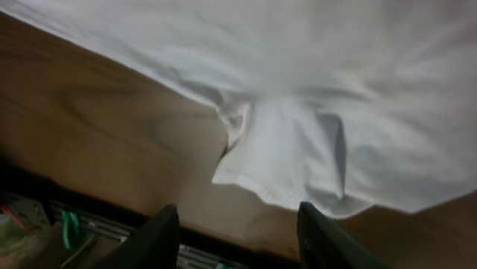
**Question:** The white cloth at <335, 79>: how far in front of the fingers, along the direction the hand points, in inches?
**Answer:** about 4.2 inches

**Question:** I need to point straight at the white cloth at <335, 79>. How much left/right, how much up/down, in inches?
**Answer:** 2.9 inches right / 1.3 inches up

